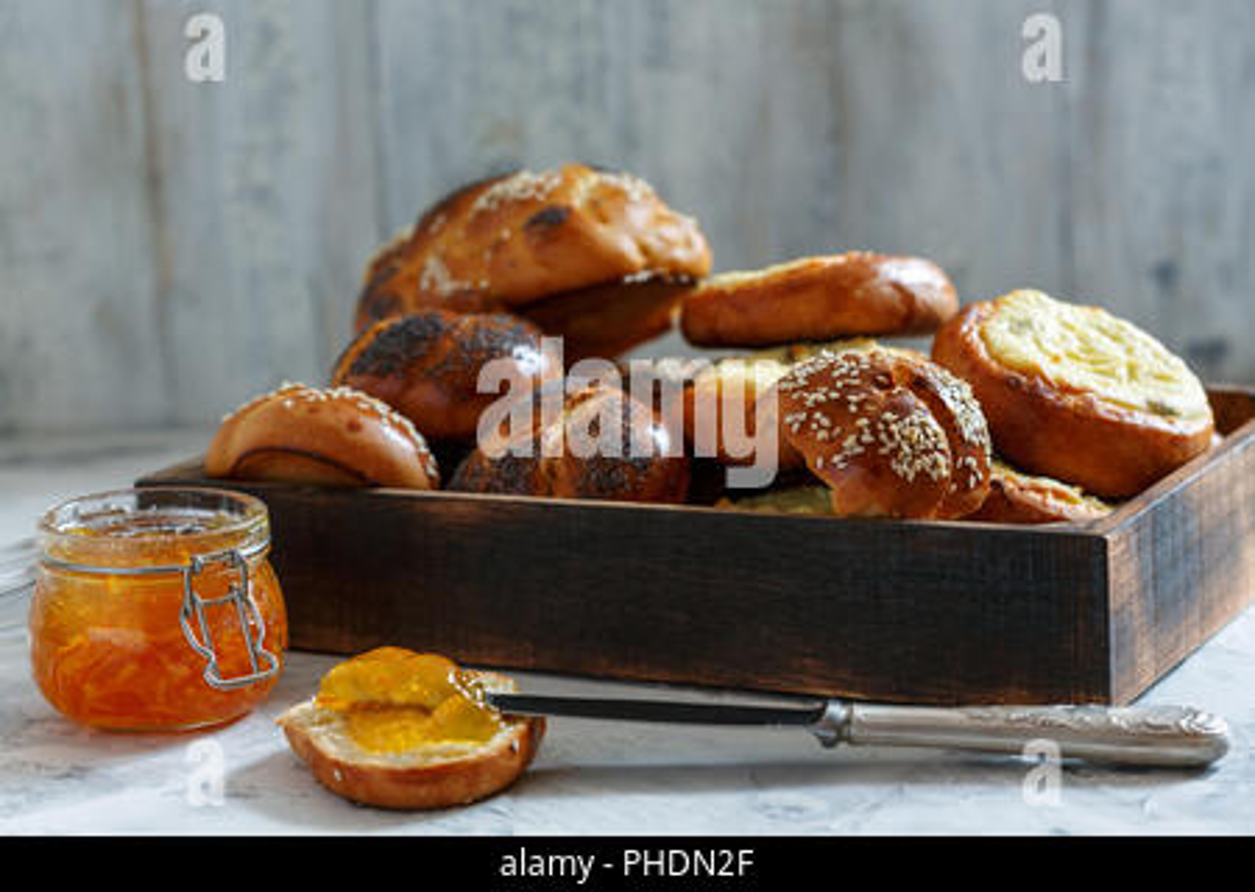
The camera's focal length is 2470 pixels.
Question: Quick one: is the wire bail clasp at (x=244, y=614) under 2 inches wide? Yes or no?
Answer: yes

Question: The length of the butter knife at (x=935, y=723) is what? Report lengths in inches. Number only.
Answer: 8.4

Question: Find the depth of the wire bail clasp at (x=244, y=614). Report lengths in inches. Number only.
Answer: 29.9

Question: To grasp the glass jar at (x=157, y=609), what opening width is needed? Report lengths in inches. Number only.
Answer: 3.0

Question: Measure the wire bail clasp at (x=244, y=614) for me, longest side. Report lengths in inches. Number only.
Answer: 1.7

Question: Range to the glass jar at (x=157, y=609)? Report lengths in inches. Number only.
Answer: 29.6

Question: what depth is the butter knife at (x=935, y=723) at
Report lengths in inches. Number only.
Answer: 28.1

